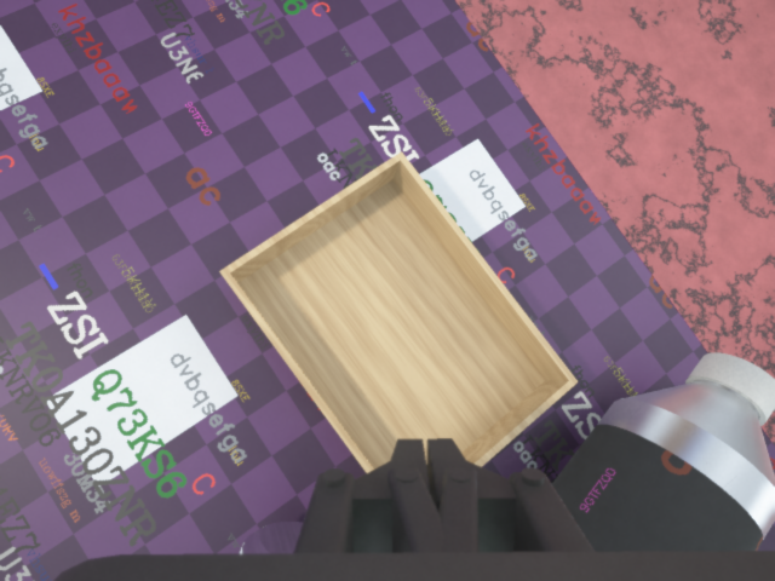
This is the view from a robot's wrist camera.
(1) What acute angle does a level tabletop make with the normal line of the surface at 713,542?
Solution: Around 88 degrees
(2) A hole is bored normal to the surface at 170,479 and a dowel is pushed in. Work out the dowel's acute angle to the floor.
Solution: Around 90 degrees
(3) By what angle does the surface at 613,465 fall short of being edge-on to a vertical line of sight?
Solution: Around 24 degrees
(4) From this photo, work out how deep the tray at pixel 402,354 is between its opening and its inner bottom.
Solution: Around 0.021 m
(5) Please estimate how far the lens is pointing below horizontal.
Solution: Around 77 degrees
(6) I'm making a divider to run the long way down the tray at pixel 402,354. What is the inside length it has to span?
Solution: Around 0.116 m
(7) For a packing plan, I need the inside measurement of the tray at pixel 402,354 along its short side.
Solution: Around 0.084 m
